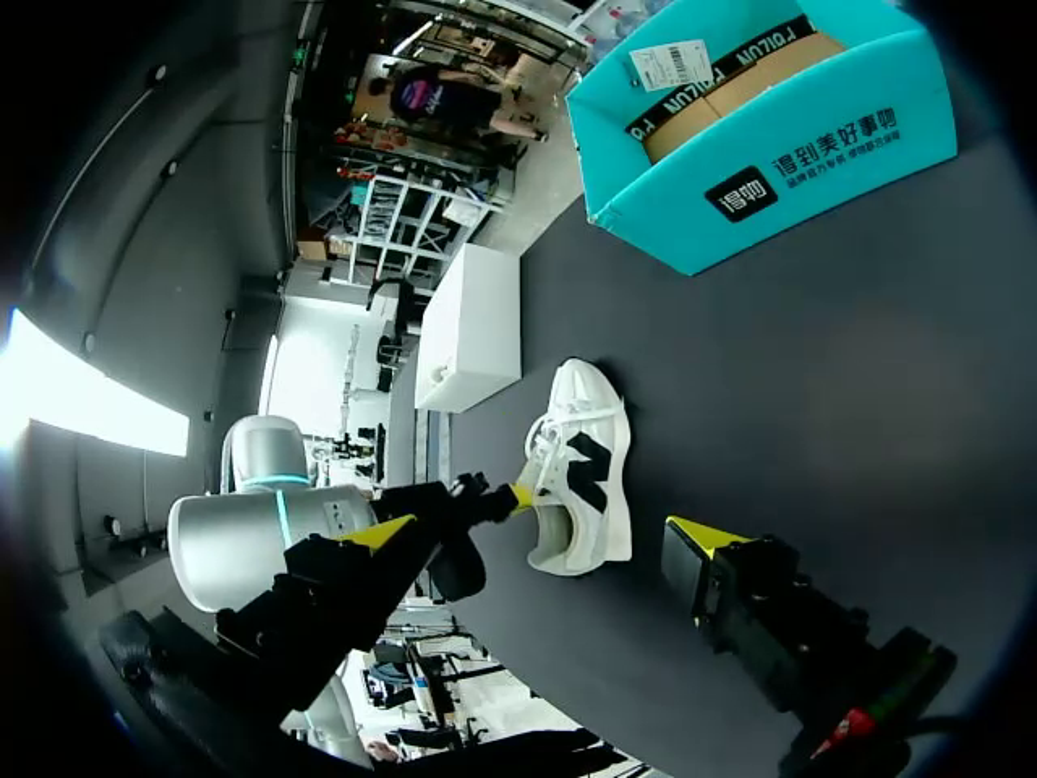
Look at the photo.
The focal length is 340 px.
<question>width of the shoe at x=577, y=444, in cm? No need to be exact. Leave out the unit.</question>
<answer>12</answer>
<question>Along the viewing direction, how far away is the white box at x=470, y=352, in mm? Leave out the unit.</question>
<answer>635</answer>
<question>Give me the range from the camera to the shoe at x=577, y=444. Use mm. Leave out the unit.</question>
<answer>408</answer>
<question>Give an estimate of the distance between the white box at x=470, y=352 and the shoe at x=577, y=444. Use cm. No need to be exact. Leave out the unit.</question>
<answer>32</answer>
